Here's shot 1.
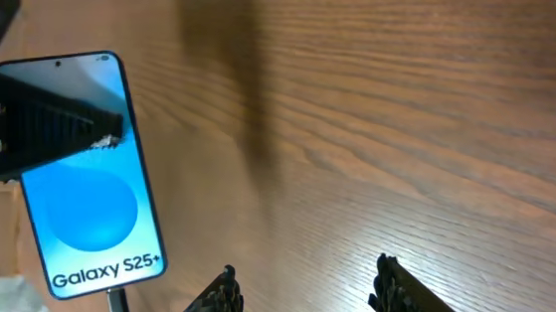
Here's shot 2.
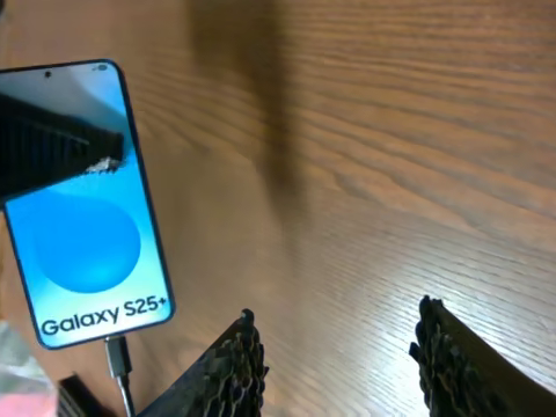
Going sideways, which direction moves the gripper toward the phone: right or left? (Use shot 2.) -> Left
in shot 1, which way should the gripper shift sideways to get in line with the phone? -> Left
